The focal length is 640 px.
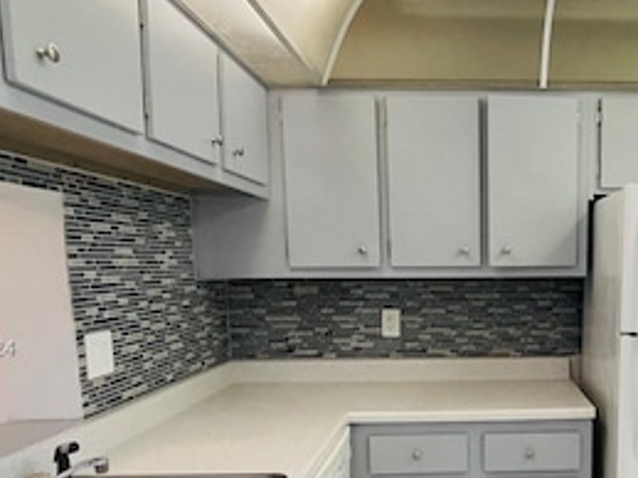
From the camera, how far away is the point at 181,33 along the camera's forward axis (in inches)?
77.4

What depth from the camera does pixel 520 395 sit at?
2.39 metres

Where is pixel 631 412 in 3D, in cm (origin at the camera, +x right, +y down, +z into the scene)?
(105, 58, 192)

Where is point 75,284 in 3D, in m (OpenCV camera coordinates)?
(-0.63, 0.15, 2.01)

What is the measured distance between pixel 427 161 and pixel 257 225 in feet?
2.38

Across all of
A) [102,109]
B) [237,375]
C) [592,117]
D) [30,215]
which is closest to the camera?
[102,109]

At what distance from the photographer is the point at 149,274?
2.44m

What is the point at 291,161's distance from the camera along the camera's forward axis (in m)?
2.73

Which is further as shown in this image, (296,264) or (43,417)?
(296,264)

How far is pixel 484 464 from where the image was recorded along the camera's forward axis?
7.21 ft

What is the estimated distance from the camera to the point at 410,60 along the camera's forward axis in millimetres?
2631

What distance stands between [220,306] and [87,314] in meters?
0.97

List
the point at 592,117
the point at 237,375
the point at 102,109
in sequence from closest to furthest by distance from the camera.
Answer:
the point at 102,109
the point at 592,117
the point at 237,375

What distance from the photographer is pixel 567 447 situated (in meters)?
2.14

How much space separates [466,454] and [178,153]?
4.44ft

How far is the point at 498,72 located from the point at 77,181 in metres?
1.53

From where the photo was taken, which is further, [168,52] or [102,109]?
[168,52]

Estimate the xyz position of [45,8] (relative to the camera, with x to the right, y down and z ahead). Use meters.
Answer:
(-0.44, -0.38, 1.38)

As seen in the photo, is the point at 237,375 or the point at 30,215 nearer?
the point at 30,215

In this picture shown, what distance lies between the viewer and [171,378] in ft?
8.16

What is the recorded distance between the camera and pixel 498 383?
2.67m

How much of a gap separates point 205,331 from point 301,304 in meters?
0.42

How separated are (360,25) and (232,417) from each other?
5.03ft
